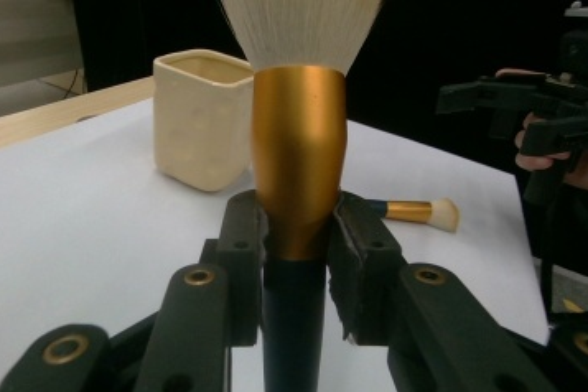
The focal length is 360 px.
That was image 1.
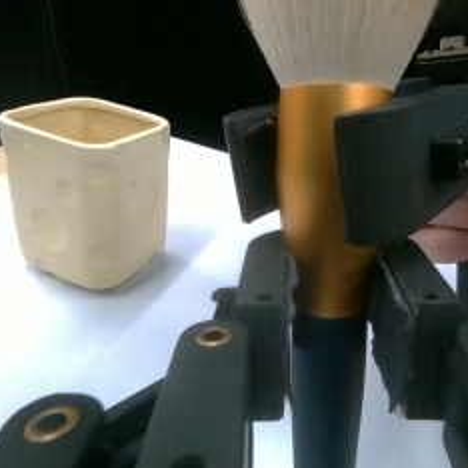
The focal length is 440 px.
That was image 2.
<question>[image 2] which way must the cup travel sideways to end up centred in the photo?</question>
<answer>right</answer>
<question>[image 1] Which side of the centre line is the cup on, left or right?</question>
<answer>left</answer>
